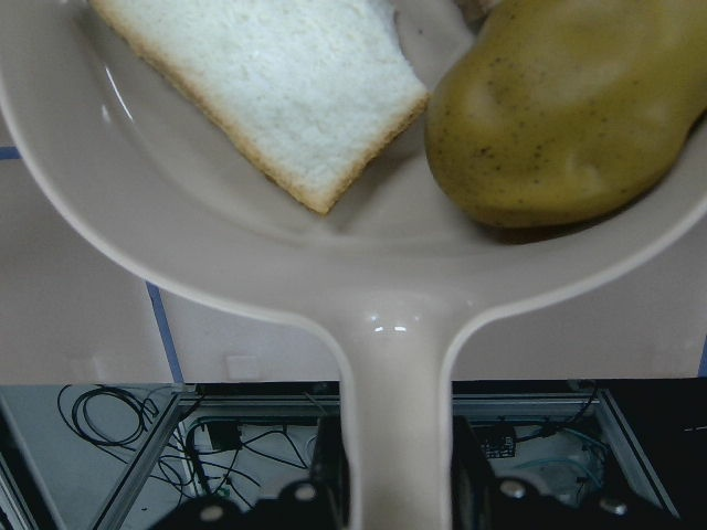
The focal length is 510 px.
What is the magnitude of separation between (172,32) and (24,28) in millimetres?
40

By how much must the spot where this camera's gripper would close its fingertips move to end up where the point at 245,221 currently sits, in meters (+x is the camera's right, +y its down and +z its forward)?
(-0.049, -0.073, 0.015)

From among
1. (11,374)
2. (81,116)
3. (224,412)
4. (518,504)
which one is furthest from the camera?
(224,412)

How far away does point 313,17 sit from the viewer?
16.4 centimetres

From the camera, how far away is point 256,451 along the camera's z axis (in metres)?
1.186

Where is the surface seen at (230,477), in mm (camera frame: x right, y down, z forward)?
(-299, 507, 1224)

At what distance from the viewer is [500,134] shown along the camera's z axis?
0.139m

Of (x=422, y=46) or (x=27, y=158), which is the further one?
(x=422, y=46)

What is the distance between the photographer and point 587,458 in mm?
1195

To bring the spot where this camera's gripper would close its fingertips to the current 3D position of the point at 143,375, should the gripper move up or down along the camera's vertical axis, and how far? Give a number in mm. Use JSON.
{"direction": "down", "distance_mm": 44}

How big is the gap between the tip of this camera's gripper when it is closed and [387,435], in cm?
3.9

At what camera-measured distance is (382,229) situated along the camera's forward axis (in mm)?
177

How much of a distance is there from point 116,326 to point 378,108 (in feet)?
1.226

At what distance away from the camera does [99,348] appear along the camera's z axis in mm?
464

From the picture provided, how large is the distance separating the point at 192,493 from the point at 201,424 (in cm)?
21.5

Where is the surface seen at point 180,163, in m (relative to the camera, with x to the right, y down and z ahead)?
(-0.059, -0.034, 0.172)

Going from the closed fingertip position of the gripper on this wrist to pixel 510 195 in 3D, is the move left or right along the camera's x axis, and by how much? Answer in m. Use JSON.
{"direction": "right", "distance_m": 0.031}

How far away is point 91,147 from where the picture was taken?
0.150m

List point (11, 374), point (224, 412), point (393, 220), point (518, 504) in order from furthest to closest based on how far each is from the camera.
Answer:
1. point (224, 412)
2. point (11, 374)
3. point (393, 220)
4. point (518, 504)

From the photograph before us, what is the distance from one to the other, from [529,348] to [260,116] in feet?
1.121

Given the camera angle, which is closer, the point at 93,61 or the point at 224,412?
the point at 93,61

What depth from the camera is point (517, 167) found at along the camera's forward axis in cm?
14.0

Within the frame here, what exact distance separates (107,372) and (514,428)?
959mm

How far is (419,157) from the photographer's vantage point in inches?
7.11

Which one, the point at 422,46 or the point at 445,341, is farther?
the point at 422,46

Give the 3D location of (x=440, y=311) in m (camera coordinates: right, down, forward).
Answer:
(0.021, 0.012, 0.130)

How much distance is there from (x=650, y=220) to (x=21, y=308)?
1.636ft
